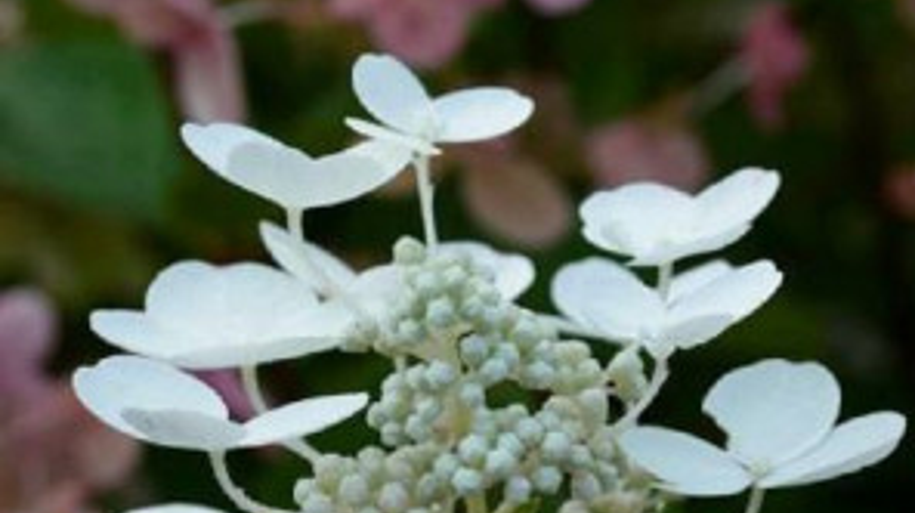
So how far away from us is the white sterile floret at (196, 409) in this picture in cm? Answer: roughly 48.4 cm
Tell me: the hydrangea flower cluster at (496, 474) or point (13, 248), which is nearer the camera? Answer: the hydrangea flower cluster at (496, 474)
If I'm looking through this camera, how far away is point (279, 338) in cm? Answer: roughly 48.6 cm
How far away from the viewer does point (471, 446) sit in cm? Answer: roughly 46.2 cm
